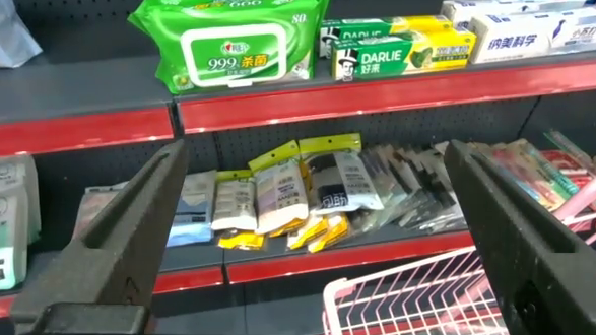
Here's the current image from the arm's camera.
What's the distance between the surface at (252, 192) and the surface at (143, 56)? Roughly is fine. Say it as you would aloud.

Four hundred sixteen millimetres.

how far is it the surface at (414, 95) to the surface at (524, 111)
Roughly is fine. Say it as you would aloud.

Seven hundred thirty-seven millimetres.

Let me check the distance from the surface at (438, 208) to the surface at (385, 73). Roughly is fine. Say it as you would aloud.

Four hundred seventy-three millimetres.

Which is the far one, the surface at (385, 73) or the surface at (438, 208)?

The surface at (438, 208).

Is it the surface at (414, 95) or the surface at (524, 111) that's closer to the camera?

The surface at (414, 95).

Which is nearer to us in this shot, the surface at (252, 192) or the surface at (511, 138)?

The surface at (252, 192).

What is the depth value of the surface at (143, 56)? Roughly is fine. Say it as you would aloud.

Five hundred one millimetres.

